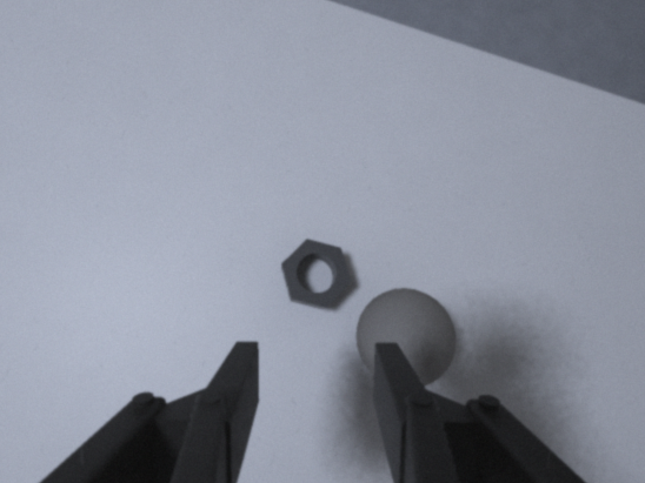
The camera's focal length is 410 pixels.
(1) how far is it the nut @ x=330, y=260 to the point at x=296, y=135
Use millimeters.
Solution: 98 mm
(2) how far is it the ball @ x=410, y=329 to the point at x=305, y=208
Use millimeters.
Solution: 112 mm
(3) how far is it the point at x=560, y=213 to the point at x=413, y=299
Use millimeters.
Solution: 154 mm
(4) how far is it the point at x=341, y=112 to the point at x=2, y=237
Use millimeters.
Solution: 240 mm
